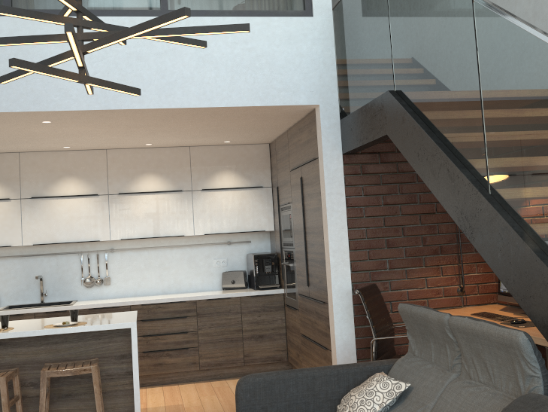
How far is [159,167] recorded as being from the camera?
6976mm

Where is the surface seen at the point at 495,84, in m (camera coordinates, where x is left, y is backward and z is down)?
(-1.00, -3.02, -0.55)

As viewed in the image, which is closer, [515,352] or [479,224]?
[515,352]

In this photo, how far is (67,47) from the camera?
4832 mm

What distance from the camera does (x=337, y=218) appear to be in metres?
5.16

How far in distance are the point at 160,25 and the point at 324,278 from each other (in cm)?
352

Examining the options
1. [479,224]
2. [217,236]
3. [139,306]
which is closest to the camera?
[479,224]

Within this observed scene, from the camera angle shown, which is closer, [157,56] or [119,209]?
[157,56]

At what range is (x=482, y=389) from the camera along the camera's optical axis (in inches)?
115

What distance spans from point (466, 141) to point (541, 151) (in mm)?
633

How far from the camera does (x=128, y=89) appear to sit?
8.27 feet

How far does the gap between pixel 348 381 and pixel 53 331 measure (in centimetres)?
219

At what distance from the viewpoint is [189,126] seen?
584cm

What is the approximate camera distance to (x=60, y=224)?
6757 millimetres

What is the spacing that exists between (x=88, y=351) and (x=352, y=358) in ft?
6.51

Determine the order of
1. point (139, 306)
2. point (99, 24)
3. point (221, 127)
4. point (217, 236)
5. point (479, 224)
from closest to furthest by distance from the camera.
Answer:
1. point (99, 24)
2. point (479, 224)
3. point (221, 127)
4. point (139, 306)
5. point (217, 236)

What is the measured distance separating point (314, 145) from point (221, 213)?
1.99m

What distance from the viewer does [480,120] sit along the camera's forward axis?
317cm

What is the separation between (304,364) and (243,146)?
2395 millimetres

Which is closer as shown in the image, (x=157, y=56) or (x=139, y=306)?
(x=157, y=56)

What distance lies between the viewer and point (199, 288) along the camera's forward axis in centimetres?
731

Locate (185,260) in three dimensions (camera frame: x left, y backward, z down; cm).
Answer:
(97, -730, 59)

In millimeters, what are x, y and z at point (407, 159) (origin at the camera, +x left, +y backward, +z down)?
(-791, -3939, -276)
